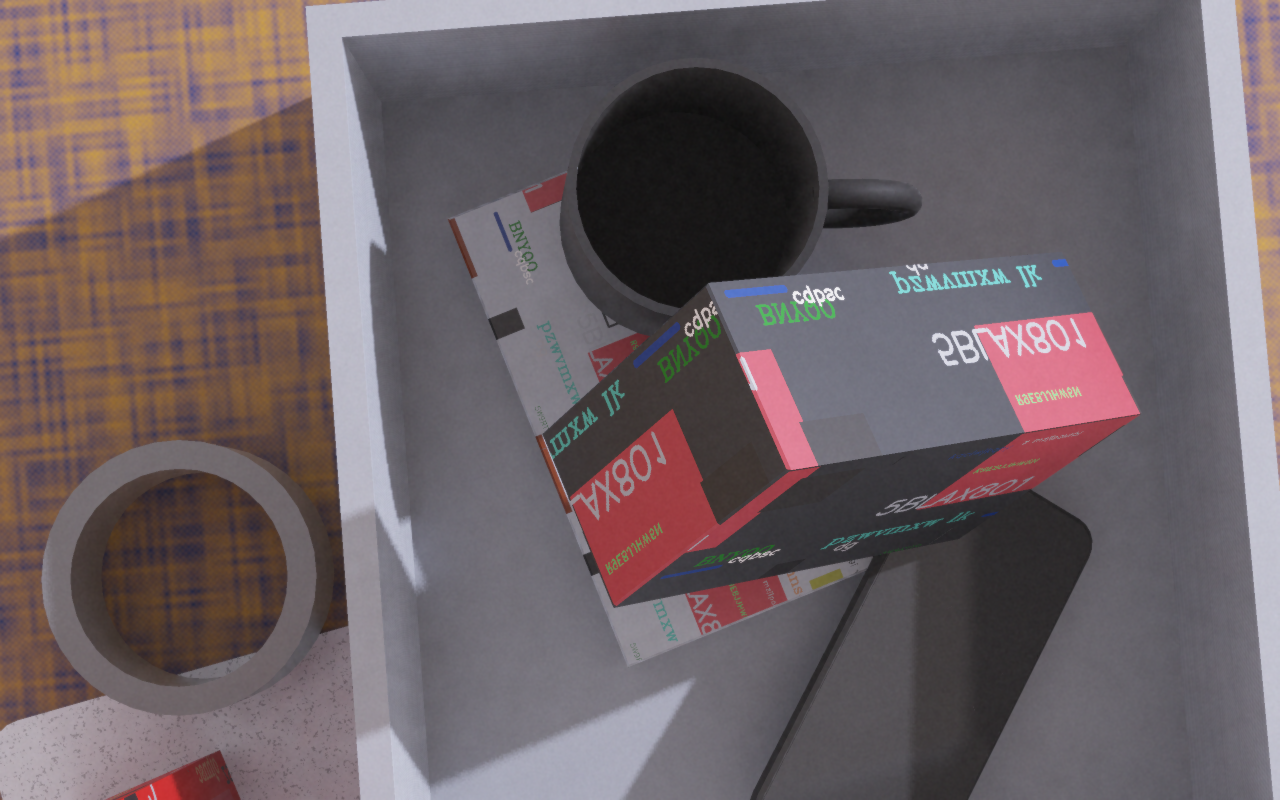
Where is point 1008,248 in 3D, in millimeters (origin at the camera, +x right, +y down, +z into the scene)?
(137, -56, 889)

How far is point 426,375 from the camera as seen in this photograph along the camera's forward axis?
2.910 ft

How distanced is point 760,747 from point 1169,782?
0.493ft

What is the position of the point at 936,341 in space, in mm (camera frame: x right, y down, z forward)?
(90, -18, 730)

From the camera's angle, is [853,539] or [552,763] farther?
[552,763]

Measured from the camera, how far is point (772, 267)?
33.34 inches

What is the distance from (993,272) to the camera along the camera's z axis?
0.762 metres

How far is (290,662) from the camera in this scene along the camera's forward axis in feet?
2.785

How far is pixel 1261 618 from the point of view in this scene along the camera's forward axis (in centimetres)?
76.5

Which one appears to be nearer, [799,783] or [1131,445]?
[799,783]

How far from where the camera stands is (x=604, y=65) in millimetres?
856

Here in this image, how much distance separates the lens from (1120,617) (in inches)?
34.71

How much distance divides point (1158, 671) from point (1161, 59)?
223 mm

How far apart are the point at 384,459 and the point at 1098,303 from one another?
0.898 ft

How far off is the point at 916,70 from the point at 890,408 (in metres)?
0.230

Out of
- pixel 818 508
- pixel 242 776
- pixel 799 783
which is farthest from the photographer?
pixel 242 776

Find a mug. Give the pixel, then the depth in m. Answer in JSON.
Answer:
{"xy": [702, 190], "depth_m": 0.847}

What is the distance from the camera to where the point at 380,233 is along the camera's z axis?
85.3cm
